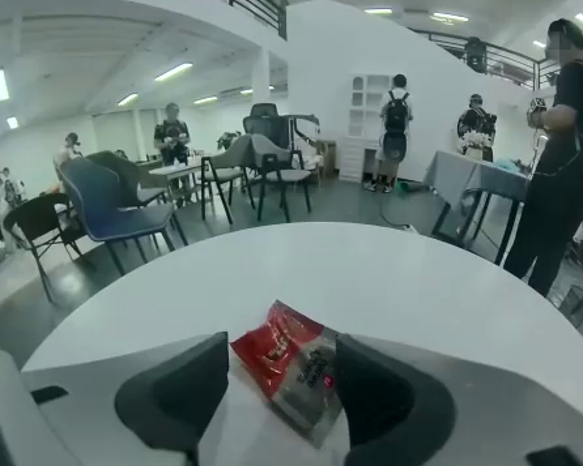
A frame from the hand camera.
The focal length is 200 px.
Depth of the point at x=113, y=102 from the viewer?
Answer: It's roughly 363.8 centimetres from the lens.
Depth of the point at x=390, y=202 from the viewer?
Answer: It's roughly 254.8 centimetres from the lens.
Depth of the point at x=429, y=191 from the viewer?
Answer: It's roughly 329.0 centimetres from the lens.
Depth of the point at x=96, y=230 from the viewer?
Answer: It's roughly 75.1 centimetres from the lens.
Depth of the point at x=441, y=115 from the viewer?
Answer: It's roughly 283.5 centimetres from the lens.
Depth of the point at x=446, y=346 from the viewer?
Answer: It's roughly 12.1 centimetres from the lens.
